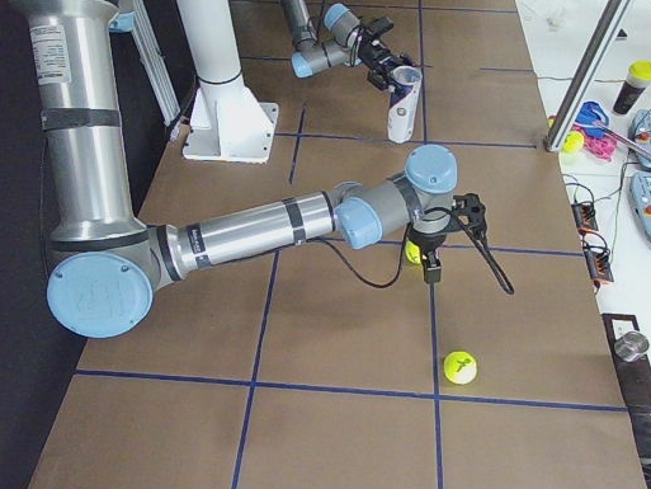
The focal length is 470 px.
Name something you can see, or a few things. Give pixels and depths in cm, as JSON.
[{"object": "white pedestal column with base", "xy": [227, 123], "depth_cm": 137.2}, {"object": "small metal cup", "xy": [630, 347], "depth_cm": 107.4}, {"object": "pink and blue cloth pile", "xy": [593, 120], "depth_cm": 164.9}, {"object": "dark bottle with yellow lid", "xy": [640, 73], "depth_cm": 156.0}]
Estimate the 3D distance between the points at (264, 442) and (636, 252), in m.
1.151
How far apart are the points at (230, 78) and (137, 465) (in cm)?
96.0
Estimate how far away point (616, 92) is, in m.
1.757
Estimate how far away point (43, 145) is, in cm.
98.6
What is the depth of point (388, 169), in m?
1.396
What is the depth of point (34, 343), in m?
1.039
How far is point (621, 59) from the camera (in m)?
1.902
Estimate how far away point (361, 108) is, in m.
1.556
